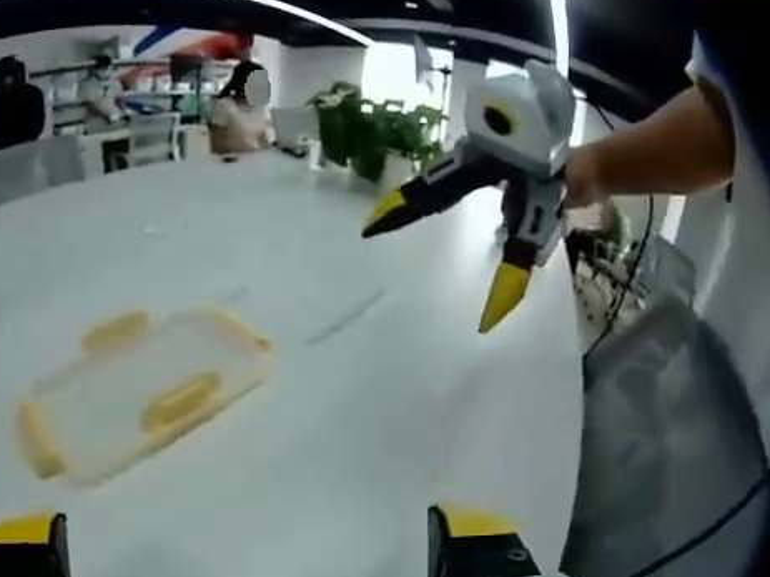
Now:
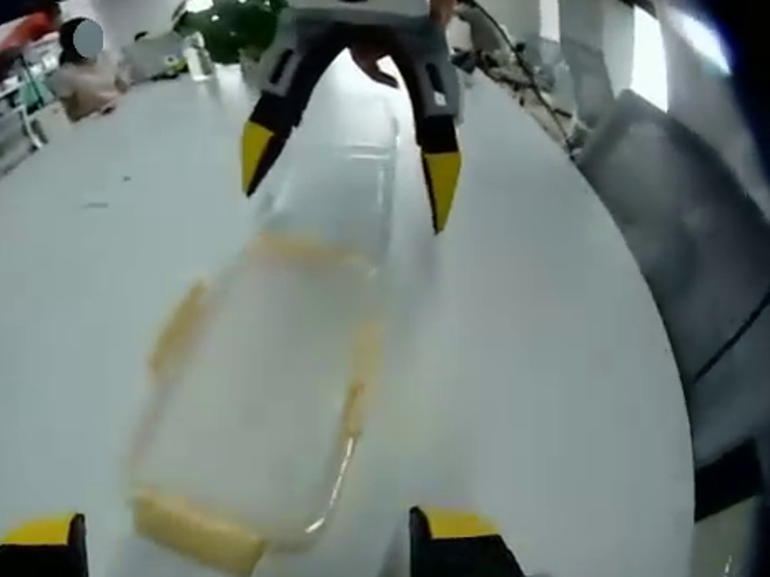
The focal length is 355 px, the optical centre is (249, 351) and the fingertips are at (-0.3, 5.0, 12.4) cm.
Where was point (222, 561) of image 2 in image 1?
[38, 464]
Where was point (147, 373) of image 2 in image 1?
[79, 347]
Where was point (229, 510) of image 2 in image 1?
[63, 445]
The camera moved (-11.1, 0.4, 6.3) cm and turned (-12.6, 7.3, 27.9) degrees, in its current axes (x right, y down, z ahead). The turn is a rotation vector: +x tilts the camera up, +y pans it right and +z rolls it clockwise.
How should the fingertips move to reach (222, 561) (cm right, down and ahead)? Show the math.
Same point in image 1: (38, 464)
Lens distortion: too large to triangulate
Estimated depth ≈ 13.6 cm
Right of the camera ≈ -1.2 cm
Down from the camera ≈ 9.2 cm
Offset = (right, down, depth) - fingertips = (-1.2, 9.2, 13.6) - (-0.3, 5.0, 12.4) = (-0.9, 4.2, 1.2) cm
Would closing now pinch that exact spot? no
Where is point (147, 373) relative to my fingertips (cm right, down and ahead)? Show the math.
Same point in image 1: (79, 347)
Lens distortion: too large to triangulate
Estimated depth ≈ 20.4 cm
Right of the camera ≈ -6.1 cm
Down from the camera ≈ 1.3 cm
Offset = (right, down, depth) - fingertips = (-6.1, 1.3, 20.4) - (-0.3, 5.0, 12.4) = (-5.8, -3.7, 8.0) cm
Would closing now pinch that exact spot? no
